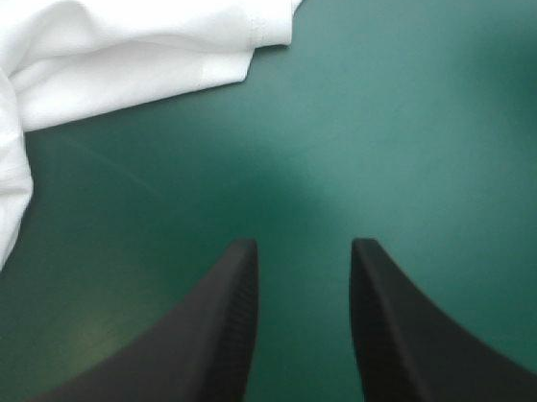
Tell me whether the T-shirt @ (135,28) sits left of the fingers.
Yes.
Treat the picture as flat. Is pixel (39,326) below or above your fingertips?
Below.
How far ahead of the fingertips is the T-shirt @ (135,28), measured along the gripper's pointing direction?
Approx. 12.9 cm.
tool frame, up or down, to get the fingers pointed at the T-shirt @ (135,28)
Up.
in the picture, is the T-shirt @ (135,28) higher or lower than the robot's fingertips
Higher.
